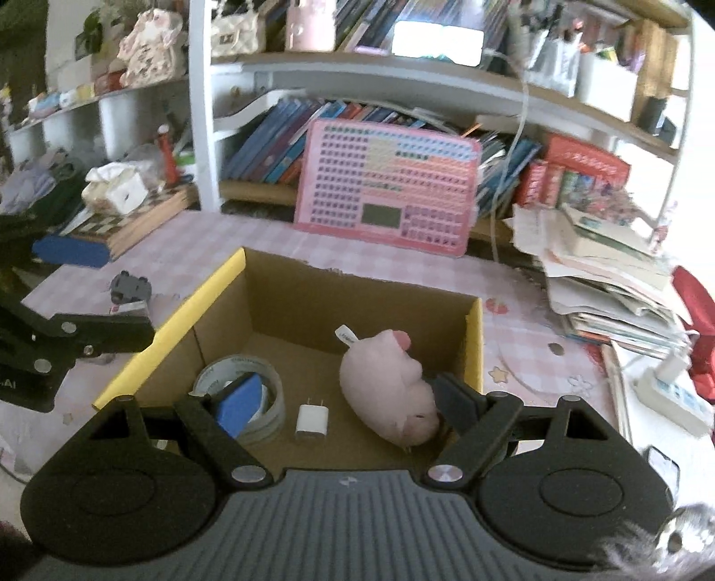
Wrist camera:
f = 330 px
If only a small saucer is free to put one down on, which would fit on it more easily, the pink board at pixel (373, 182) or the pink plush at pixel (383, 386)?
The pink plush.
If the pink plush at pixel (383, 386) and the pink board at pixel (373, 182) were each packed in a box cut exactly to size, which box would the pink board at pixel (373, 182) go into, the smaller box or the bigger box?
The bigger box.
